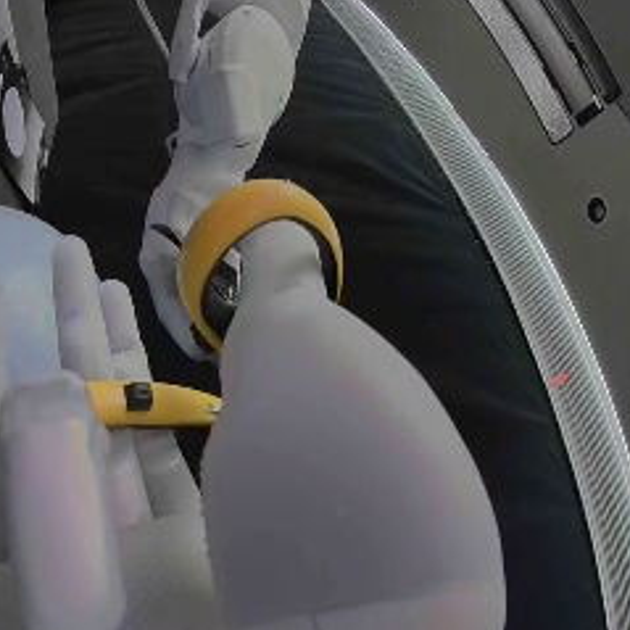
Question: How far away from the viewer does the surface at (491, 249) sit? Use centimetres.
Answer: about 159.7 centimetres

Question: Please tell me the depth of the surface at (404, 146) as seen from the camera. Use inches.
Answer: about 68.6 inches

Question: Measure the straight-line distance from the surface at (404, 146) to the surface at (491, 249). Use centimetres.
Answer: about 57.6 centimetres

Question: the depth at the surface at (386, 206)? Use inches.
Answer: about 55.8 inches

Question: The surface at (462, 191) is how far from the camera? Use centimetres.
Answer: about 169.8 centimetres

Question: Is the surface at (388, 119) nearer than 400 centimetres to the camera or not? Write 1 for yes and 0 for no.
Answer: 1

